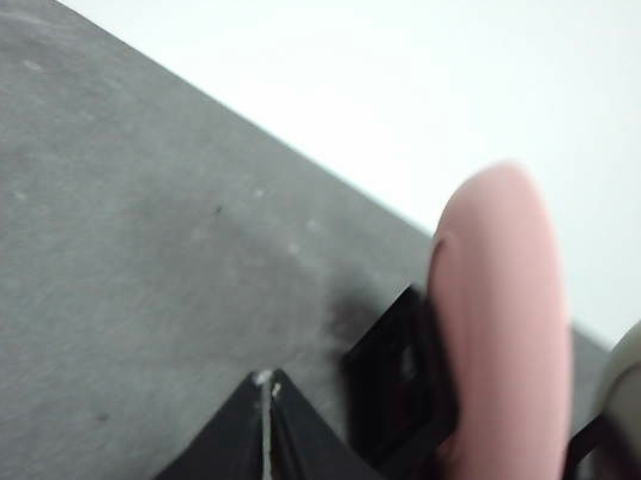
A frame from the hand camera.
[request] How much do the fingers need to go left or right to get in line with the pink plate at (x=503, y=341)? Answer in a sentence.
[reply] It's 9.7 centimetres right.
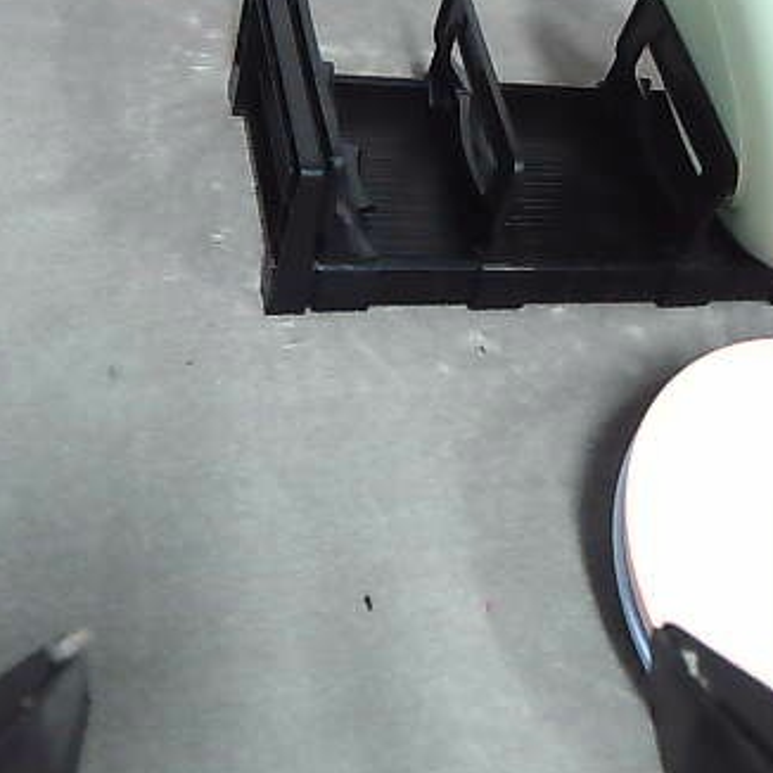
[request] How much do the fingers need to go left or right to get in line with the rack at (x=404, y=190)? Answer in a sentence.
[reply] It's 1.3 centimetres right.
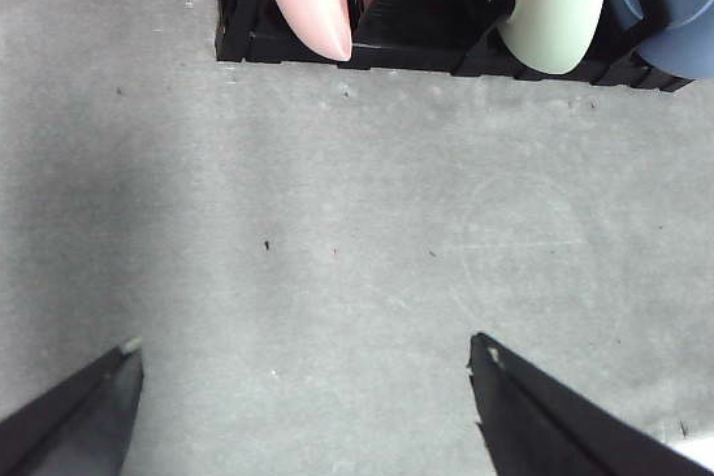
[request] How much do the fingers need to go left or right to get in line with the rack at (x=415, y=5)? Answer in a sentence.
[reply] It's 7.5 centimetres right.
